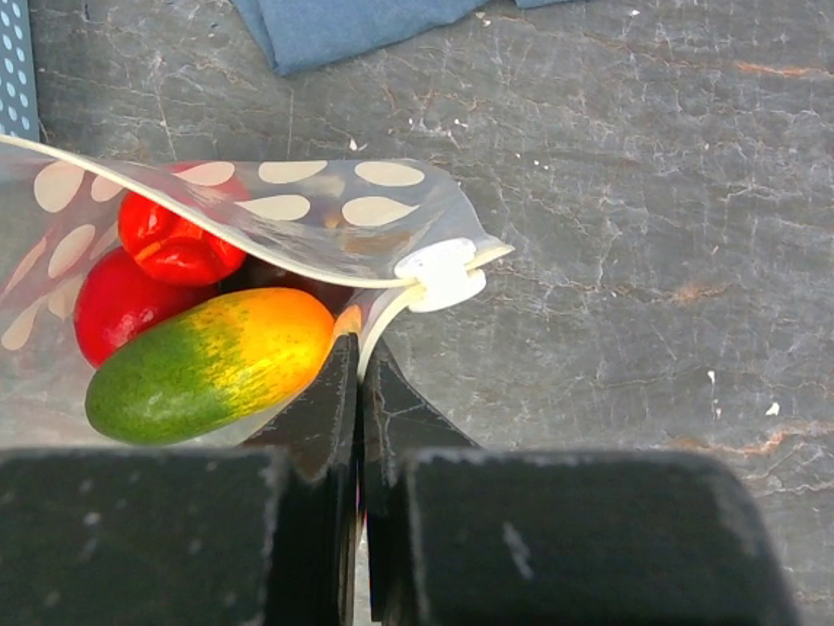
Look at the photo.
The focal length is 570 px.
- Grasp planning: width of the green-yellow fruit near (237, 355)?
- 5.4 cm
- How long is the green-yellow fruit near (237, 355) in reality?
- 11.9 cm
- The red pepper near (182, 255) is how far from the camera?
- 26.6 cm
